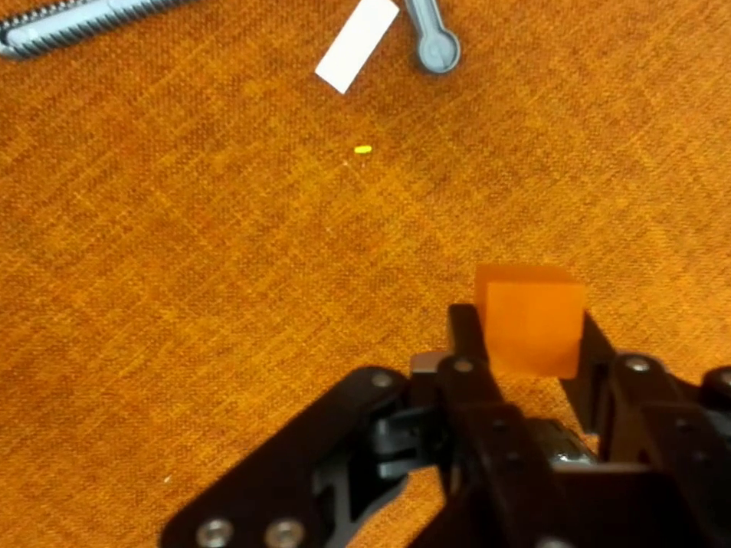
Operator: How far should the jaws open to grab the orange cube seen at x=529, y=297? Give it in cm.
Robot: roughly 2.7 cm
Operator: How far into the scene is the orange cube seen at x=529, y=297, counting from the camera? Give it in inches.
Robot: roughly 5.6 in
